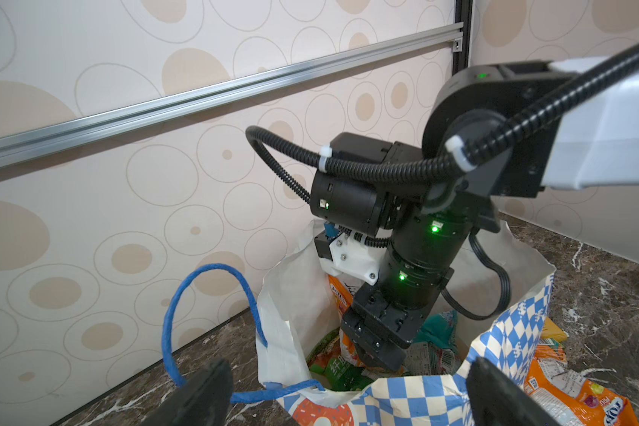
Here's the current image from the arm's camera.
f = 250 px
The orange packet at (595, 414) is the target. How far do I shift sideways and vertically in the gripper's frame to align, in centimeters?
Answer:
right: 30 centimeters and down: 25 centimeters
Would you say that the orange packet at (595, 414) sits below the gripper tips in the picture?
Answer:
yes
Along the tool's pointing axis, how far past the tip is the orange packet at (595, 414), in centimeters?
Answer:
12 centimeters
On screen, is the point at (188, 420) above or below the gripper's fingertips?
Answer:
below
